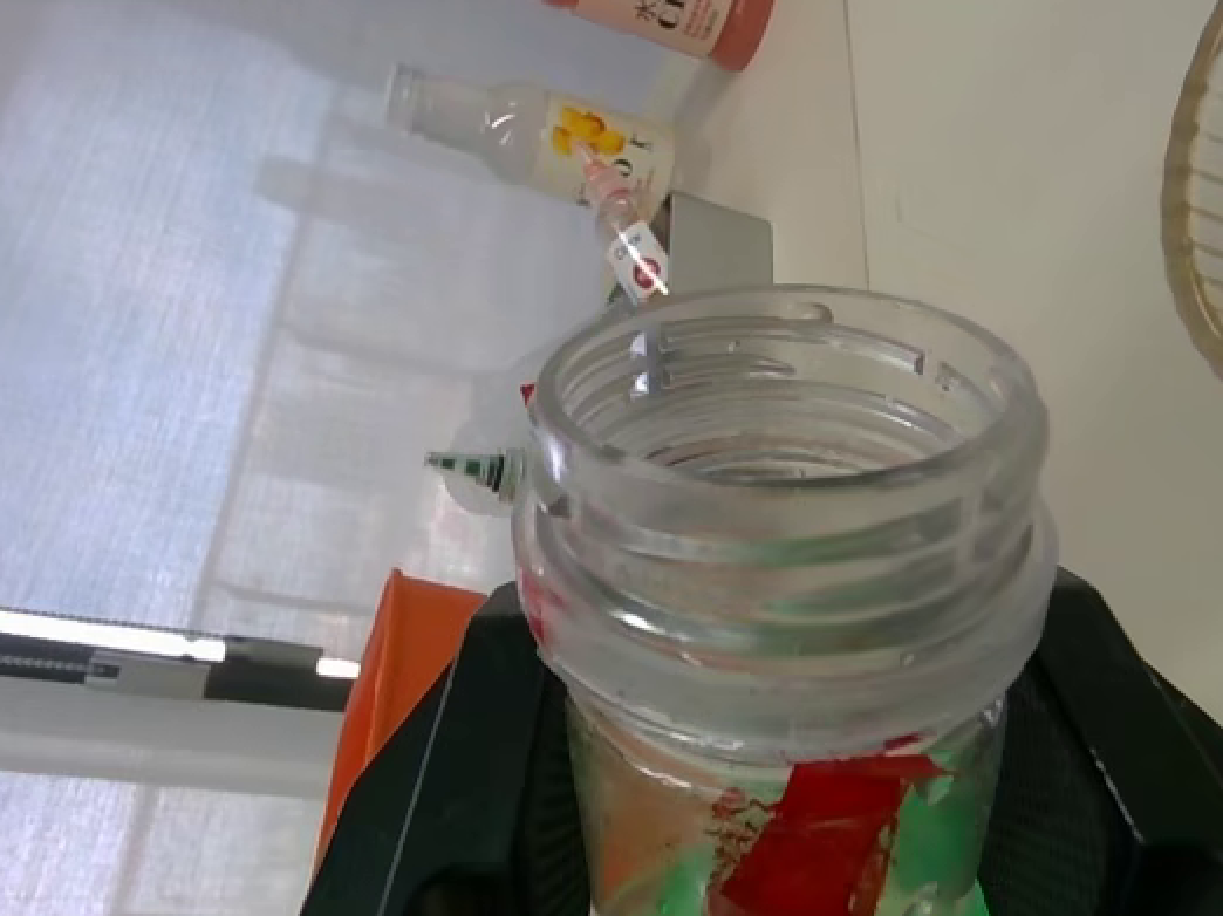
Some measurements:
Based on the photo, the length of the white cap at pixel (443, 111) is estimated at 58 millimetres.
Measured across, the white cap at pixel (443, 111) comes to 35 millimetres.
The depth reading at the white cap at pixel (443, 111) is 530 millimetres.
